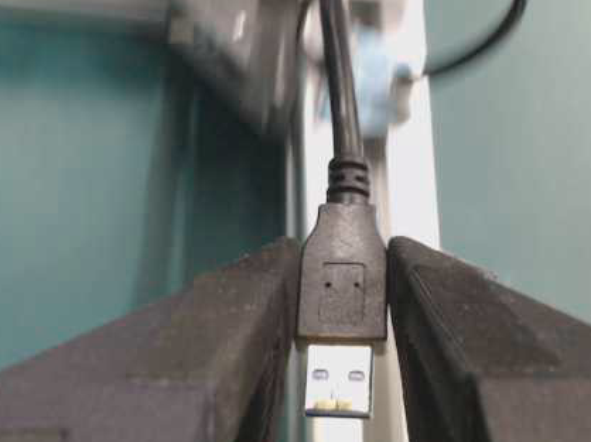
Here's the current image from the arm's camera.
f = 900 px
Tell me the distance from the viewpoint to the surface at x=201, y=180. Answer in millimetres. 214 millimetres
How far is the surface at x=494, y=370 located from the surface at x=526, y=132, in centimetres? 16.8 centimetres
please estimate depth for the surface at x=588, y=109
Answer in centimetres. 24.5 centimetres
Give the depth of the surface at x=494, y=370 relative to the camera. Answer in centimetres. 8.1 centimetres
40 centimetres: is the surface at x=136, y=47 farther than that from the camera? no
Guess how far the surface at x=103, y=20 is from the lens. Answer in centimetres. 22.1 centimetres
